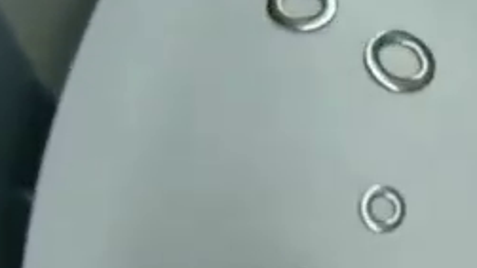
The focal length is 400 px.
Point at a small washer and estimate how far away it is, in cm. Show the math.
Location: (312, 21)
Edges: (268, 4), (335, 4)
Size in the image = 335 − 268 = 67 px
True size ≈ 3.4 cm
Depth = focal length × true size ÷ size in the image = 400 × 3.4 ÷ 67 = 20.3 cm
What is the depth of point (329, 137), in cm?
17.2
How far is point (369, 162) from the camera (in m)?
0.17
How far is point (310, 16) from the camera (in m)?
0.19
